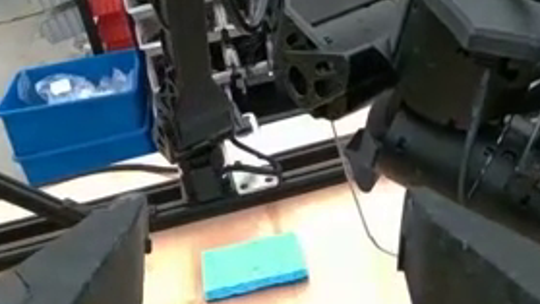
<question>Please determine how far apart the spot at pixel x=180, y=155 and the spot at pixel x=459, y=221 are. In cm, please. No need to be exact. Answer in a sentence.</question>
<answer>The segment joining the spot at pixel x=180, y=155 and the spot at pixel x=459, y=221 has a length of 62 centimeters.</answer>
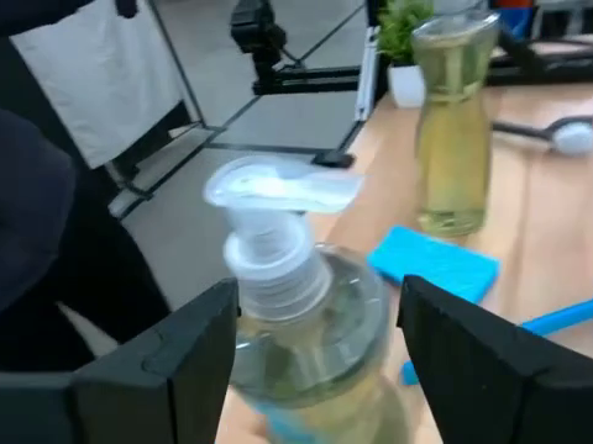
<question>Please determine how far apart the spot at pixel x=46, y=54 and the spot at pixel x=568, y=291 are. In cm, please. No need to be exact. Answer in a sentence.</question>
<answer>The segment joining the spot at pixel x=46, y=54 and the spot at pixel x=568, y=291 has a length of 231 centimeters.</answer>
